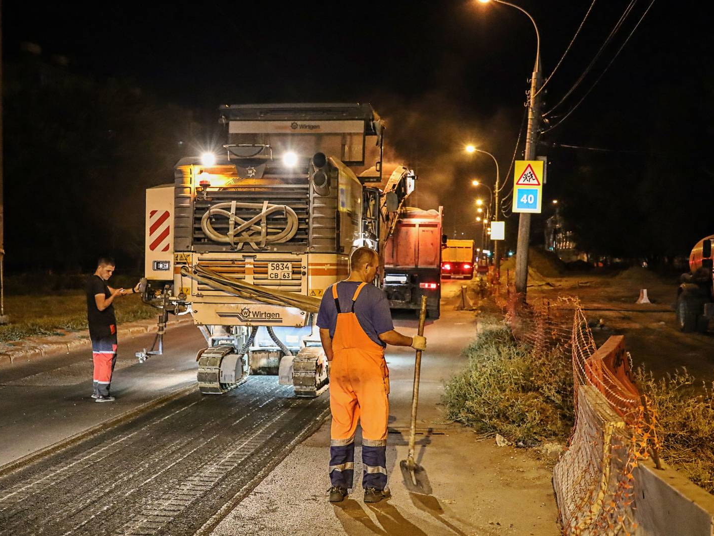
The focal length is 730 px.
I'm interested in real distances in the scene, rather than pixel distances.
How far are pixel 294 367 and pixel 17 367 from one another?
18.0 feet

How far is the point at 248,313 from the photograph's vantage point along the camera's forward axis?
9.31m

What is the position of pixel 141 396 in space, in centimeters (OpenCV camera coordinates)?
(-277, 165, 938)

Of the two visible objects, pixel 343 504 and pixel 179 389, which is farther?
pixel 179 389

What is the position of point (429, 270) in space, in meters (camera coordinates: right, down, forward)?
(1.95, 0.07, 19.77)

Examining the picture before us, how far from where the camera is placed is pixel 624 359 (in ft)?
30.4

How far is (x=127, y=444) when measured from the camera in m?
6.92

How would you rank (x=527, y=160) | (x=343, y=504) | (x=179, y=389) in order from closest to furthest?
(x=343, y=504) < (x=179, y=389) < (x=527, y=160)

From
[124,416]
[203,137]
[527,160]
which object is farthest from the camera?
[203,137]

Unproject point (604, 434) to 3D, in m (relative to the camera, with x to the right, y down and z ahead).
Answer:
(1.38, 0.93, 4.14)

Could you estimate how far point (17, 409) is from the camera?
8.55 meters

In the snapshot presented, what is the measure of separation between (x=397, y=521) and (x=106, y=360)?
520 centimetres

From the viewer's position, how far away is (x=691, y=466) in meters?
5.52

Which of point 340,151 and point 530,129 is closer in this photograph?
point 340,151

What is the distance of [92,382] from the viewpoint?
10.4 meters

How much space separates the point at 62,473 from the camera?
235 inches

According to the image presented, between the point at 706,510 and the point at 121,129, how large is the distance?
3832 cm

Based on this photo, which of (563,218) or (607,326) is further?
(563,218)

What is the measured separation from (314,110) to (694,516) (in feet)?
31.4

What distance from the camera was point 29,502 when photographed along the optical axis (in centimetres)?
527

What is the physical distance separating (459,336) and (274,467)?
11.0 m

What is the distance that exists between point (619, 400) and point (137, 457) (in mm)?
4120

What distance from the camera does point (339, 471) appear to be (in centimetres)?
544
